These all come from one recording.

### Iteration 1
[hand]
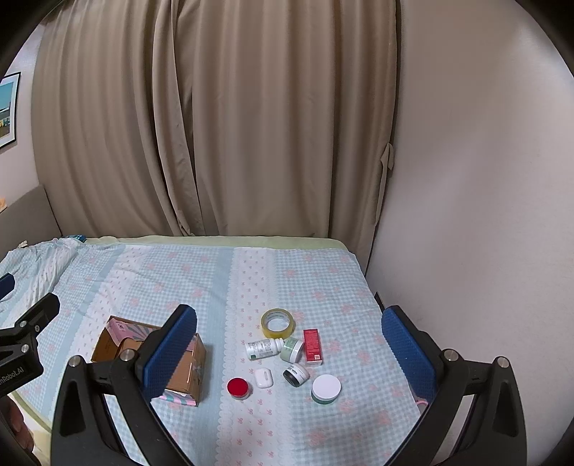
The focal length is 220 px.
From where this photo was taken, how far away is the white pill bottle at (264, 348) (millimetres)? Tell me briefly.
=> Maybe 528 millimeters.
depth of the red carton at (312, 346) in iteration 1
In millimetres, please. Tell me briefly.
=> Approximately 513 millimeters.

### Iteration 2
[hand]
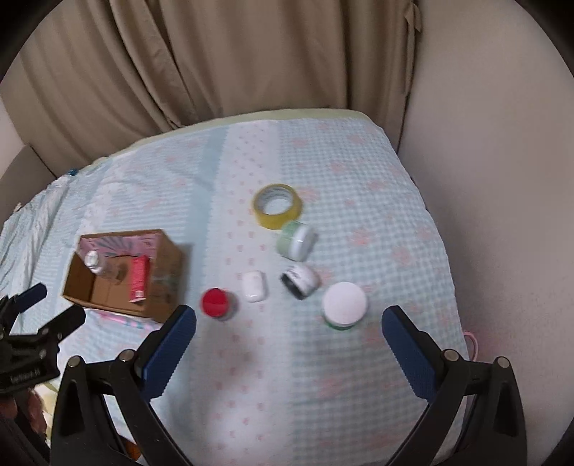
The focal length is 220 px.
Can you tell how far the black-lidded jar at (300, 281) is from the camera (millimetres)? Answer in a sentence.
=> I'd say 325 millimeters.
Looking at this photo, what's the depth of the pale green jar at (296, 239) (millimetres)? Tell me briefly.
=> 345 millimeters or so.
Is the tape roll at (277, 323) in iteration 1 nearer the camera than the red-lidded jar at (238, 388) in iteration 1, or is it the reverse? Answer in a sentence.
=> The red-lidded jar is closest.

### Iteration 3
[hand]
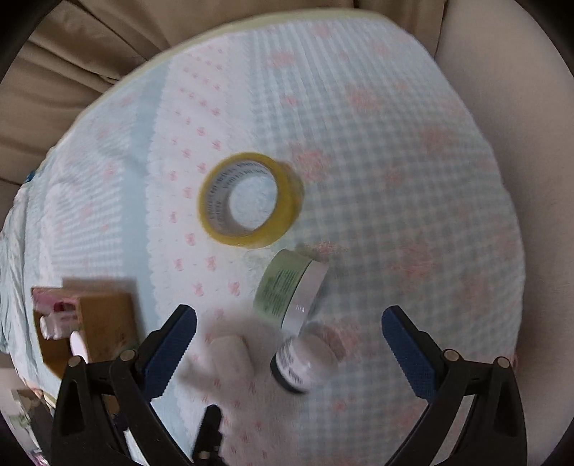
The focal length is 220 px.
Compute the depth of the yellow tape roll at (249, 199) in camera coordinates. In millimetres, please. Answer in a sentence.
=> That's 229 millimeters.
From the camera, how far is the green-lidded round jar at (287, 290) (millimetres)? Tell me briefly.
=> Roughly 152 millimeters.
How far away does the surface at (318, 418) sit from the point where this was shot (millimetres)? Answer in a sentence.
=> The surface at (318, 418) sits about 186 millimeters away.
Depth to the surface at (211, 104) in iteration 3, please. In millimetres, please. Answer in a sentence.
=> Its depth is about 256 millimeters.
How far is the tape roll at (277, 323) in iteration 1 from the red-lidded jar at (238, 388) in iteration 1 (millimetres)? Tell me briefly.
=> Roughly 236 millimeters.
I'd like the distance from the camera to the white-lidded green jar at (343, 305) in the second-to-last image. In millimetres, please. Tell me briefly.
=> About 291 millimeters from the camera.
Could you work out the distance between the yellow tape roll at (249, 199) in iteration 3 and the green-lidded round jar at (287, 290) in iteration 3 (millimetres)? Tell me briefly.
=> roughly 117 millimeters
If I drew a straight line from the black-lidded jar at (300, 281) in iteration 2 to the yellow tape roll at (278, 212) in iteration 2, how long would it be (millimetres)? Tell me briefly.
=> Around 173 millimeters.
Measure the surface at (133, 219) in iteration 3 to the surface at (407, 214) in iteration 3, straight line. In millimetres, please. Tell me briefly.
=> Roughly 339 millimeters in a straight line.
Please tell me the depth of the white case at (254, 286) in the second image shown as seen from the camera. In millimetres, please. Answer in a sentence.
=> I'd estimate 360 millimeters.
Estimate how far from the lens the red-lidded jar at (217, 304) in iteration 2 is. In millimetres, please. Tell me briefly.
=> Close to 329 millimeters.
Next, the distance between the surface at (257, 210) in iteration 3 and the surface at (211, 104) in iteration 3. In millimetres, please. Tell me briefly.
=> Looks like 179 millimeters.
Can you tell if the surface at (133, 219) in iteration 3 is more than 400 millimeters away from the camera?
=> No
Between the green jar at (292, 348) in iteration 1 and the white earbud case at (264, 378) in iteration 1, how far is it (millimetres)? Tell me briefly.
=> About 106 millimeters, straight-line.
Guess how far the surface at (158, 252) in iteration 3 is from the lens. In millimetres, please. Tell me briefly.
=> Somewhere near 242 millimeters.
